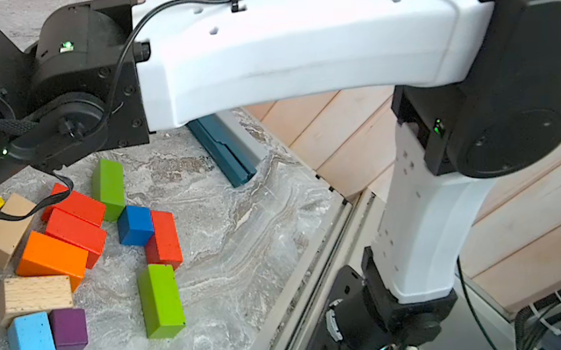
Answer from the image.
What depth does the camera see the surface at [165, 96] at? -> Somewhere near 23cm.
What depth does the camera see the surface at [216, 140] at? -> Somewhere near 64cm.
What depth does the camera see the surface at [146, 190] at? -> Somewhere near 53cm.
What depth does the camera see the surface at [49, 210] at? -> Somewhere near 41cm.
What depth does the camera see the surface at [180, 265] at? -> Somewhere near 50cm.
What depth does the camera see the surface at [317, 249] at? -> Somewhere near 67cm.
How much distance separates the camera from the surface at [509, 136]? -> Close to 33cm.
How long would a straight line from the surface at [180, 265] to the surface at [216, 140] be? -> Best guess: 20cm.
